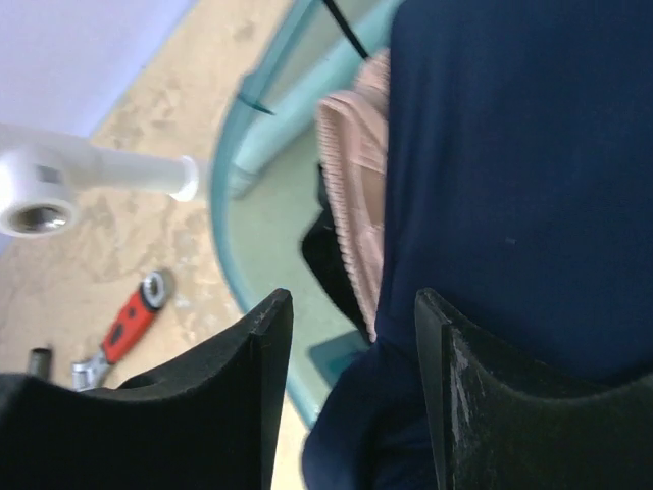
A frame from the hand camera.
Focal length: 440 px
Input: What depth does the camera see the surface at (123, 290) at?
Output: 48.0 cm
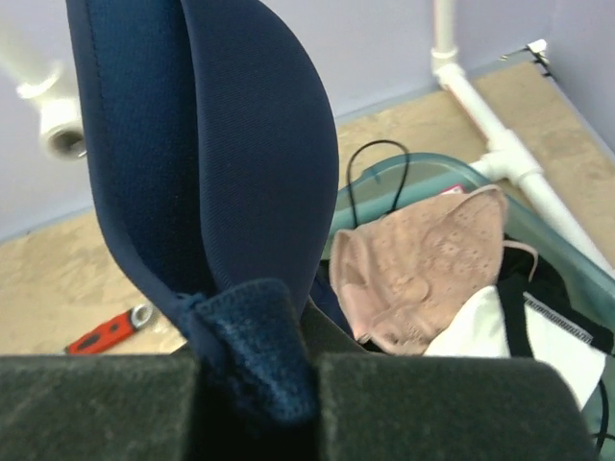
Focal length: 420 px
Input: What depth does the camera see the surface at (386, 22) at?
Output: 53.9 cm
